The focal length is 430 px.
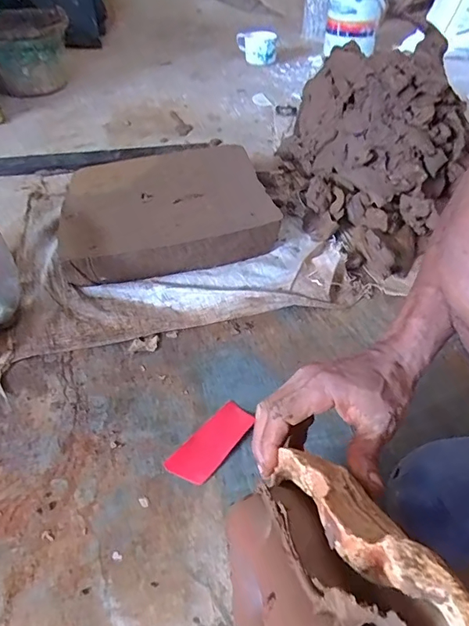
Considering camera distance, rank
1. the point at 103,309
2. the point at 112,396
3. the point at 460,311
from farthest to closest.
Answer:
the point at 103,309 > the point at 112,396 > the point at 460,311

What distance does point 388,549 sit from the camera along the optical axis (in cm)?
18.4

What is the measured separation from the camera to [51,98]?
1.192m

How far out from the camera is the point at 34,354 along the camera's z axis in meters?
0.573

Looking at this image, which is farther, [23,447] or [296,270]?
[296,270]

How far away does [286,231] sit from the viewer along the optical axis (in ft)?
2.509

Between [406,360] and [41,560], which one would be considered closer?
[406,360]

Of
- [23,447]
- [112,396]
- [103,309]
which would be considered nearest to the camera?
[23,447]

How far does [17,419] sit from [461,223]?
51.8 cm

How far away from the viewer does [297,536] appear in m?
0.255

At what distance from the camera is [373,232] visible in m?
0.687

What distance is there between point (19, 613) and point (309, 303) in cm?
48.4

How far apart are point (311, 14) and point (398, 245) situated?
3.989ft

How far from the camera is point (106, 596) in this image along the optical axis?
1.304 ft

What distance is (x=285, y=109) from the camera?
3.512 ft

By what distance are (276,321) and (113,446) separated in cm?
27.8

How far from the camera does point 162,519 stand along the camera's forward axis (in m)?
0.443

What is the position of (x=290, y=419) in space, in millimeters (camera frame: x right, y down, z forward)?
(44, 84, 344)

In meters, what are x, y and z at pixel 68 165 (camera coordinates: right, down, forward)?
(-0.342, -0.304, 0.896)

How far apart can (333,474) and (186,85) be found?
1.221 meters

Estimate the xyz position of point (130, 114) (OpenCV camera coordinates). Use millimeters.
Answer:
(-264, -504, 1106)

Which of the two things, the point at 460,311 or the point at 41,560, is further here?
the point at 41,560

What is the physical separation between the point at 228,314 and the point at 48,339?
24.8 centimetres
